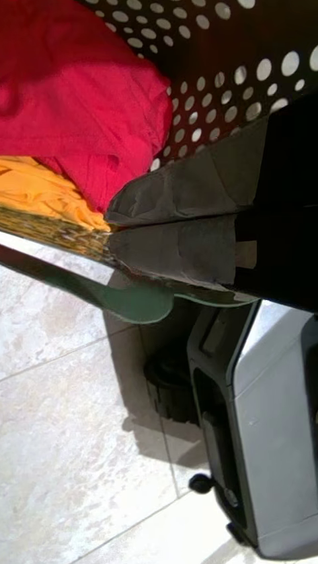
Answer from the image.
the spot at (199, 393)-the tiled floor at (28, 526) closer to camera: spot at (199, 393)
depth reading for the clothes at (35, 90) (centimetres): 39.0
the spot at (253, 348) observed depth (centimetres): 42.3
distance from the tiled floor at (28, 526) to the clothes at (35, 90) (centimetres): 60.5
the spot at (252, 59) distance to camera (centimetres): 40.6
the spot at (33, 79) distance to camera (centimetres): 38.7
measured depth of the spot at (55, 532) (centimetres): 67.2
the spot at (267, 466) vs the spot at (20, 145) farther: spot at (267, 466)
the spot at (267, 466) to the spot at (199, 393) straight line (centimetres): 10.1
